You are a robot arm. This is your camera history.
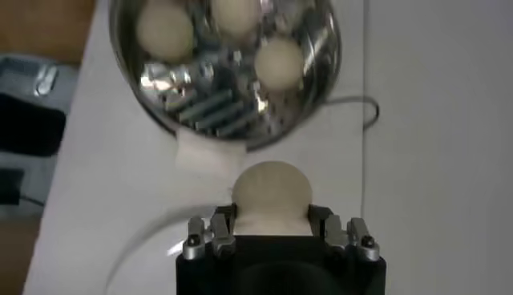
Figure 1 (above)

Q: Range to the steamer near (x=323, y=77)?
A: 357 mm
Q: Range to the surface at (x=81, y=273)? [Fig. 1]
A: 434 mm
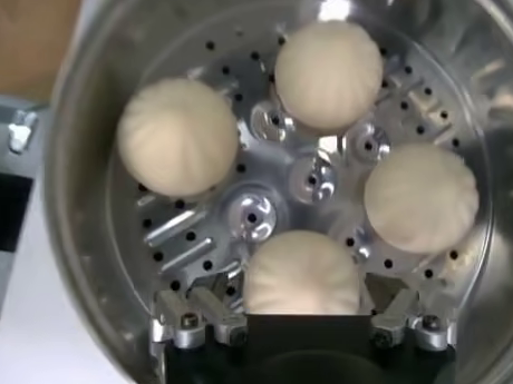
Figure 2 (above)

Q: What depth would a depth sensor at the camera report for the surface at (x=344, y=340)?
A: 145 mm
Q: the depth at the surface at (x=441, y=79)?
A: 274 mm
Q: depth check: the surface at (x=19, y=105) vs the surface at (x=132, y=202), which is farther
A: the surface at (x=19, y=105)
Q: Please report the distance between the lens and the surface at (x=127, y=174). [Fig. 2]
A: 249 mm
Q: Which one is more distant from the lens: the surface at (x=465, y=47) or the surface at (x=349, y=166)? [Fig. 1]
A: the surface at (x=465, y=47)
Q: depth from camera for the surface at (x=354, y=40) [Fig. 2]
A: 233 mm
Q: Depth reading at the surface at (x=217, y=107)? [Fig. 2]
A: 233 mm
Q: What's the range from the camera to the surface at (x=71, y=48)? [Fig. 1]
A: 1213 mm
